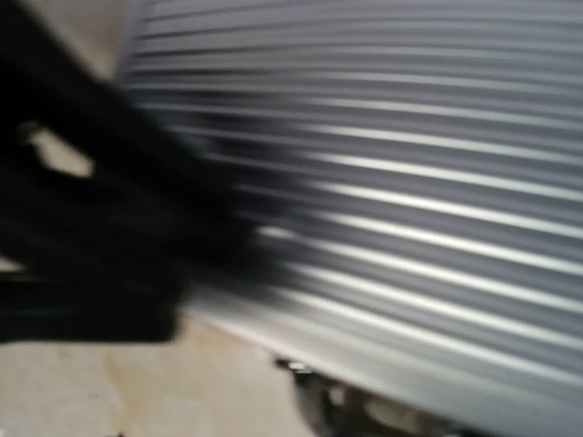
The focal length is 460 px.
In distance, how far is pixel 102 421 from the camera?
0.195 m

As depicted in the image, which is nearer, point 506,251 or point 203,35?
point 506,251

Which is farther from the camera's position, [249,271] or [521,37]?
[249,271]

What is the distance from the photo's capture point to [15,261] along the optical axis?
0.192ft

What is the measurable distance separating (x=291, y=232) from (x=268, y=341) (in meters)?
0.019

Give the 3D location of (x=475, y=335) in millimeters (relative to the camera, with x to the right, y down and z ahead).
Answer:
(26, 16, 60)

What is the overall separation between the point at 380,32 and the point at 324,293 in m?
0.045

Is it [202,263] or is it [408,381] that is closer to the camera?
[408,381]

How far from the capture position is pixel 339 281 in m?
0.073

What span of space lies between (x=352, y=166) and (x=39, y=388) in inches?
9.16

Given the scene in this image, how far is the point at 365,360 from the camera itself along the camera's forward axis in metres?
0.069

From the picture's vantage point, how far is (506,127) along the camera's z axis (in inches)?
2.45

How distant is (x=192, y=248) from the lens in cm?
8.5

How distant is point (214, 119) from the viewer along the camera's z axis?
9.2 cm

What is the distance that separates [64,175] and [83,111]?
0.136ft

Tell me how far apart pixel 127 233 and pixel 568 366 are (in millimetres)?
61

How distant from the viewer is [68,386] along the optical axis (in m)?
0.211

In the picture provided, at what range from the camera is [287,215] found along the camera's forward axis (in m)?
0.080

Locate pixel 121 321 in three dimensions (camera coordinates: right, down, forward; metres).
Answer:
(-0.024, 0.015, 0.064)

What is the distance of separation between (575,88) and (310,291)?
2.00 inches

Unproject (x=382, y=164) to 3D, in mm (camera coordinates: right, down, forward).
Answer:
(15, -9, 72)
